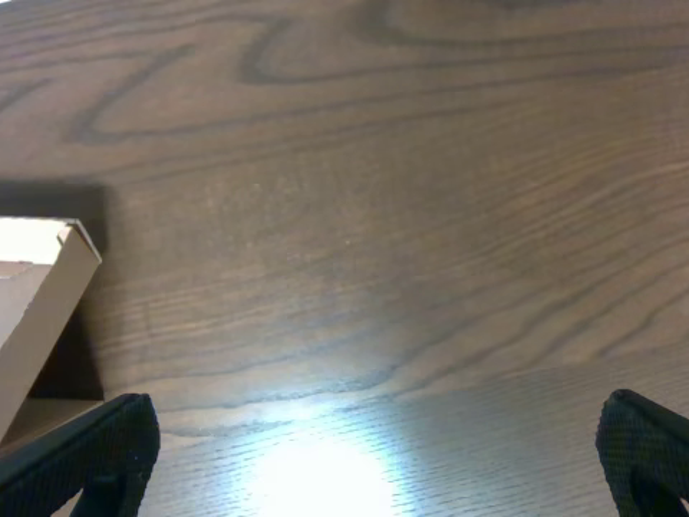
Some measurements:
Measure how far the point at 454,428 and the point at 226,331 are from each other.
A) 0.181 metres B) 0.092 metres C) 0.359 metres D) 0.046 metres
A
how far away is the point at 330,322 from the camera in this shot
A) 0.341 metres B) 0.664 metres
A
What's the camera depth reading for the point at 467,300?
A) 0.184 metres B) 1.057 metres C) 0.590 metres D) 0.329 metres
D
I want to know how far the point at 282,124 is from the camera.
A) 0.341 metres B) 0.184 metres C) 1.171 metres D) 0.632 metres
A
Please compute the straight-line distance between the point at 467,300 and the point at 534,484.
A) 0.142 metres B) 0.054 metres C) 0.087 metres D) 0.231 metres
A
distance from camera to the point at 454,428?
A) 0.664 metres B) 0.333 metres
B
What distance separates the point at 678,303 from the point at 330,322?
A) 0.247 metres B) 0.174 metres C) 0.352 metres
A
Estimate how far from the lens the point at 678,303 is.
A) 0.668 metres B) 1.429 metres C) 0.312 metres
C
